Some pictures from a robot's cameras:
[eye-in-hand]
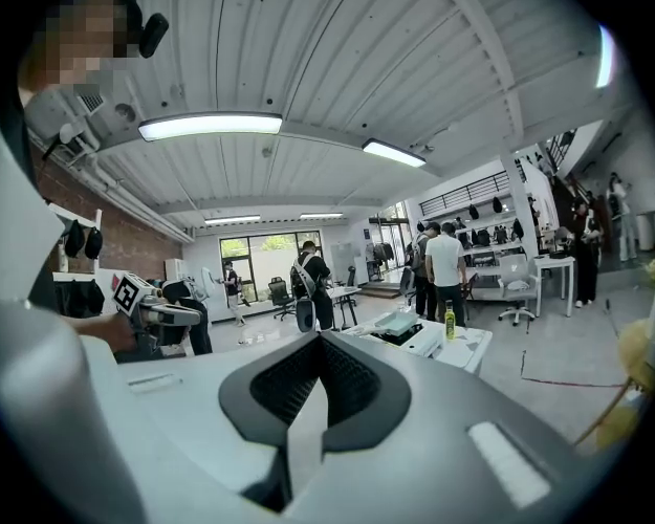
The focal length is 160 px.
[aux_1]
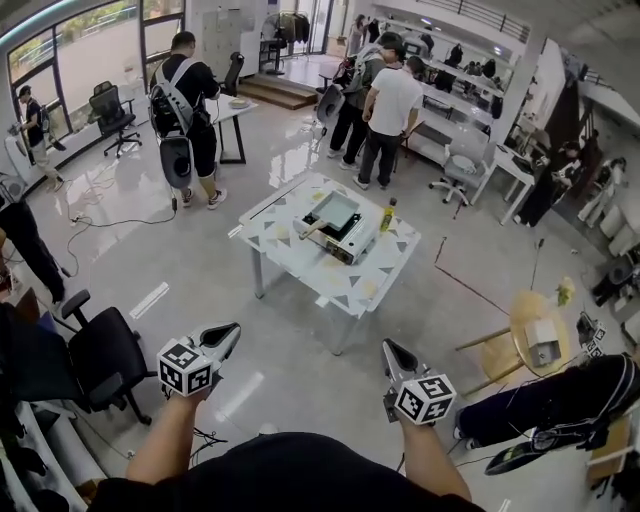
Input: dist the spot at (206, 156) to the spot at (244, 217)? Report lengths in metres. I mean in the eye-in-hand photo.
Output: 1.64
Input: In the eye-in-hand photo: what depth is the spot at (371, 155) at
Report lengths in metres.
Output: 2.26
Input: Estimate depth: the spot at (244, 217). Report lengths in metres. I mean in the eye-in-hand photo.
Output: 3.09
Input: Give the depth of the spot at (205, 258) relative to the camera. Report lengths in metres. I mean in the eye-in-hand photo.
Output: 4.06
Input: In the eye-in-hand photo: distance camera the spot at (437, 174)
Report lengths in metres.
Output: 2.77
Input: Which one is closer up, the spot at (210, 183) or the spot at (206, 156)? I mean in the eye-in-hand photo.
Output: spot at (206, 156)
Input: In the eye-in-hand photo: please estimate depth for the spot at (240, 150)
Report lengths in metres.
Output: 1.63
